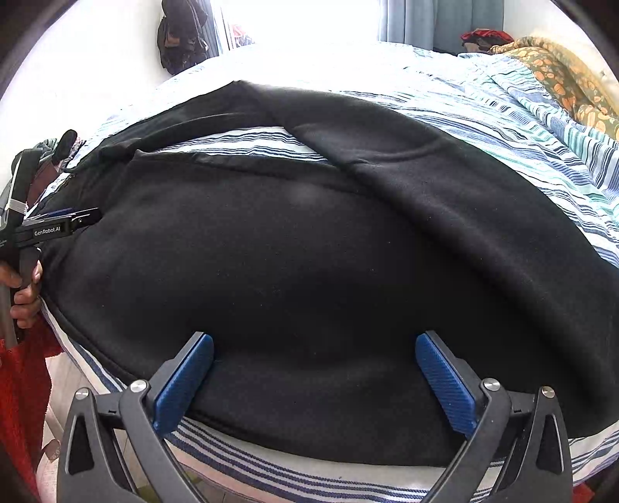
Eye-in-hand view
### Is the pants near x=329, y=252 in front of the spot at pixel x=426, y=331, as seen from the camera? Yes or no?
No

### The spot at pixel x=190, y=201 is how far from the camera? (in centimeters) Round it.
15 centimeters

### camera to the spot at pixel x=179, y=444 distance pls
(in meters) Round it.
0.07 meters

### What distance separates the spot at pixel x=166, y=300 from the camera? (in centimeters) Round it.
11 centimeters

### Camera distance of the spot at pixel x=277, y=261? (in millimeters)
117 millimeters

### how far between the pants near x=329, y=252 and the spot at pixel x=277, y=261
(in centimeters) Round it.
3 centimeters

